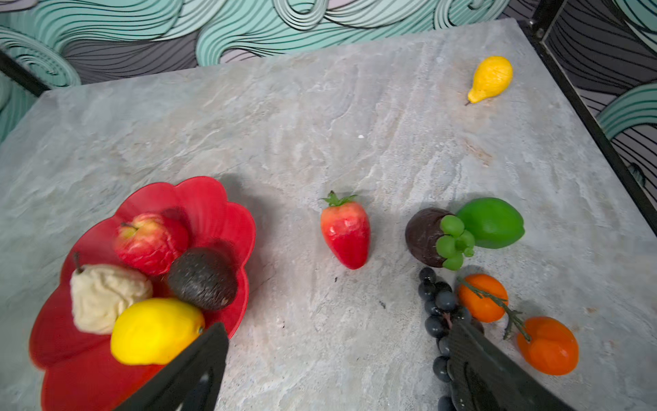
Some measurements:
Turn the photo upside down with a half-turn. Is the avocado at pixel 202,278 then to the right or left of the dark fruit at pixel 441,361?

right

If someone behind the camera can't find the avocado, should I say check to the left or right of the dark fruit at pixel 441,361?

left

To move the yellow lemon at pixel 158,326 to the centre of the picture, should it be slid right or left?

right

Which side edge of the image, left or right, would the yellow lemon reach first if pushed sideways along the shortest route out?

left

